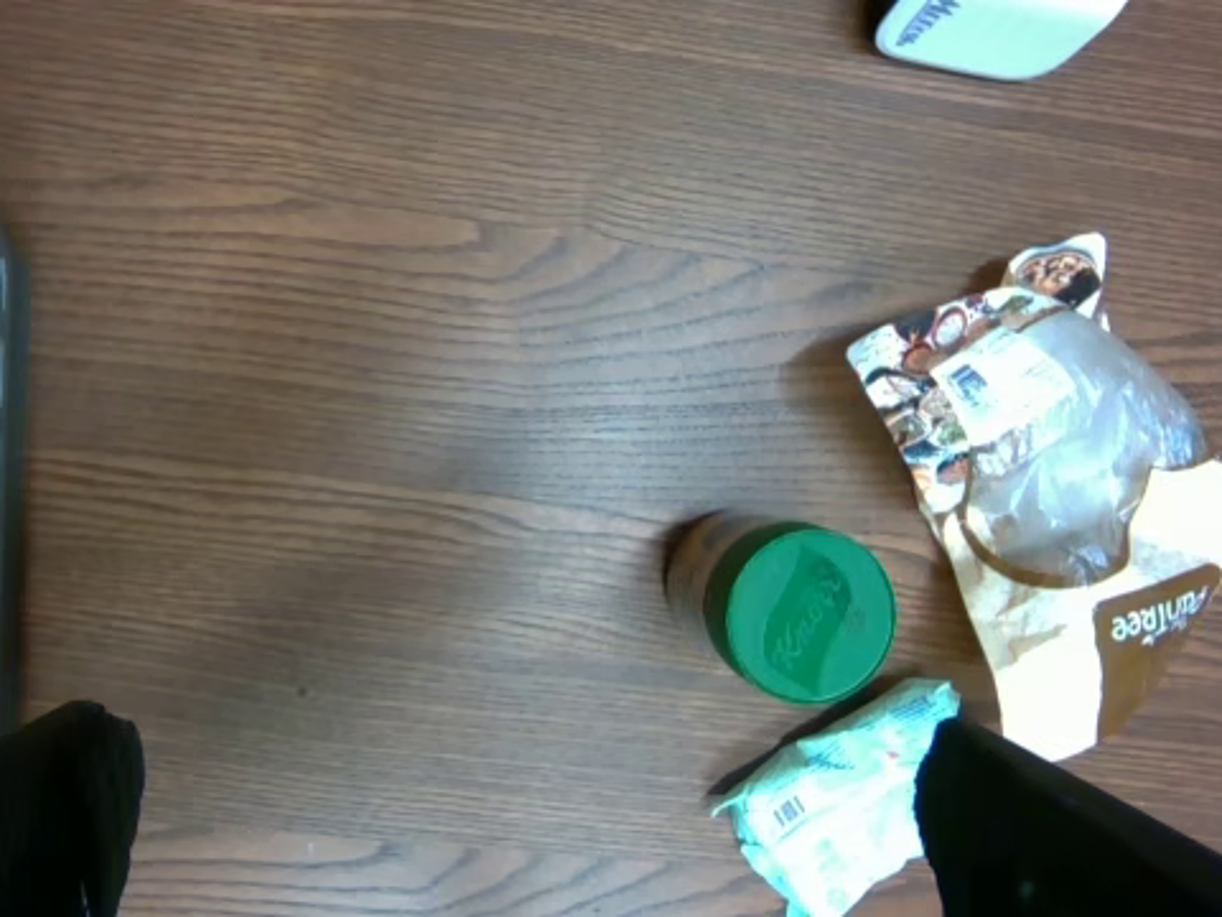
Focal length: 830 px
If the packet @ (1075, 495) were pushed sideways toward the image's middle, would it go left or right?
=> Left.
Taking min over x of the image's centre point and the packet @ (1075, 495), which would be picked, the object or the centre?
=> The centre.
